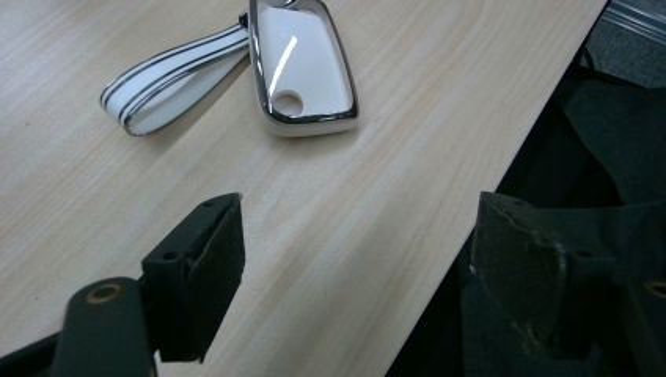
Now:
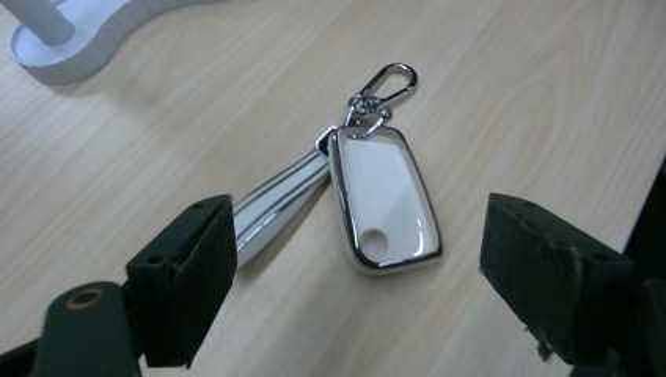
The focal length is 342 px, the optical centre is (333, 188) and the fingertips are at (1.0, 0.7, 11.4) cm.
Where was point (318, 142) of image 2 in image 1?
[239, 16]
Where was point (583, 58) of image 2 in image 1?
out of view
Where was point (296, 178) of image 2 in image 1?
[213, 45]
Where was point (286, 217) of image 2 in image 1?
[202, 85]
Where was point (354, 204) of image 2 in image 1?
[268, 67]
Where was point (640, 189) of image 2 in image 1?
[555, 70]
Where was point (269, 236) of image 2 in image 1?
[184, 106]
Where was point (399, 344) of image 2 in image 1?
[311, 204]
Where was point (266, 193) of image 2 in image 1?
[178, 55]
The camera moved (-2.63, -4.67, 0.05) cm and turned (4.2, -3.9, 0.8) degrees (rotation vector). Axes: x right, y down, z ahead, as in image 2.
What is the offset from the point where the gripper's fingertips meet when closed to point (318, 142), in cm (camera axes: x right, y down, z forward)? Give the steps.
In image 1: (239, 16)
Lens distortion: small
Corrected for the turn = (239, 16) rotated by (-4.2, 3.9, -0.8) degrees = (264, 50)
Disparity in y = 50 − 142 = -92 px
Pixels from centre = 50 − 188 = -138 px
Depth = (focal length × move down − pixels from centre × move ahead) ÷ disparity = (342 × (-4.67) − (-138) × 0.05) ÷ (-92) = (-1597.14 − (-6.9)) ÷ (-92) = -1590.24 ÷ (-92) = 17.3 cm
Right of the camera = (x − centre x) × depth ÷ focal length = (318 − 333) × 17.3 ÷ 342 = -0.8 cm
Down from the camera = (y − centre y) × depth ÷ focal length = (142 − 188) × 17.3 ÷ 342 = -2.3 cm
Offset = (right, down, depth) − fingertips = (-0.8, -2.3, 17.3) − (1.0, 0.7, 11.4) = (-1.8, -3.0, 5.9) cm
Would closing now pinch that exact spot? no
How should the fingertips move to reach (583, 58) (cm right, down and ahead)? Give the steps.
In image 1: out of view, so can't triangulate
Depth ≈ 19.2 cm
Right of the camera ≈ 14.2 cm
Down from the camera ≈ -7.4 cm
Offset = (right, down, depth) − fingertips = (14.2, -7.4, 19.2) − (1.0, 0.7, 11.4) = (13.2, -8.1, 7.8) cm
Would closing now pinch that exact spot? no
